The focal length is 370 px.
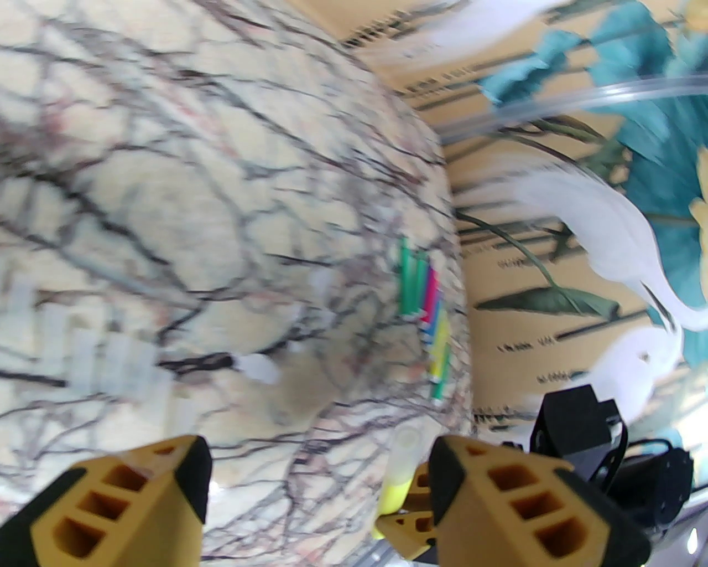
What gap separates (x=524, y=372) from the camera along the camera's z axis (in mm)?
716

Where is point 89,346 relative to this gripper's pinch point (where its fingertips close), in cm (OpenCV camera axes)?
(-12.5, -0.4, 8.2)

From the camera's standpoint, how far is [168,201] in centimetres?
23.2

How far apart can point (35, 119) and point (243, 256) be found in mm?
188

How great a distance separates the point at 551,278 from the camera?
0.697 metres

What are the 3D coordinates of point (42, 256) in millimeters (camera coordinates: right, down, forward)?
(-152, -8, 157)

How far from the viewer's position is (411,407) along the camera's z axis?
478mm

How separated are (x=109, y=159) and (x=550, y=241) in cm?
81.8

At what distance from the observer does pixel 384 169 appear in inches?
20.40

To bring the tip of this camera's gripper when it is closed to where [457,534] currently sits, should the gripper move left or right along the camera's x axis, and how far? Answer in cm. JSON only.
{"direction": "right", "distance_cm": 3.7}

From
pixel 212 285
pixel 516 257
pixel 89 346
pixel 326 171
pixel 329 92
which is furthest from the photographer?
pixel 516 257

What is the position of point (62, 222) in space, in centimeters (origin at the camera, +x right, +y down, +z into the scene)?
(-14.7, -2.8, 16.9)

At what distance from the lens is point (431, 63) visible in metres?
0.590

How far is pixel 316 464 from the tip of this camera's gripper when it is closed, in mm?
252

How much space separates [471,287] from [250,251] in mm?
659

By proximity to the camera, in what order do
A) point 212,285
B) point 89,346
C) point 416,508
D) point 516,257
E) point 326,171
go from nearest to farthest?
point 89,346 < point 416,508 < point 212,285 < point 326,171 < point 516,257

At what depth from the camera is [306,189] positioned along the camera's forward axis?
1.179 feet

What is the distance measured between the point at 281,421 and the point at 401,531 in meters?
0.143

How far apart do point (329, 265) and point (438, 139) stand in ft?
1.958

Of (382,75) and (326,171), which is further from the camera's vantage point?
(382,75)

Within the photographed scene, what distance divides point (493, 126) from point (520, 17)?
357 mm

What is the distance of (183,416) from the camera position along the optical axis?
8.47 inches

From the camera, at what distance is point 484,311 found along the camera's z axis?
0.784 meters

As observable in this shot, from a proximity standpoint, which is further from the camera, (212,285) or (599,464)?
(212,285)

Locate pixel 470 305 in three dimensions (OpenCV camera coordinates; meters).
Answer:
(0.346, 0.078, 0.804)

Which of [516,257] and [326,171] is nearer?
[326,171]

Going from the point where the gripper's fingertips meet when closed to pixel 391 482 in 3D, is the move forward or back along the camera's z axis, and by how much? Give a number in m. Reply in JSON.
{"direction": "forward", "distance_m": 0.070}
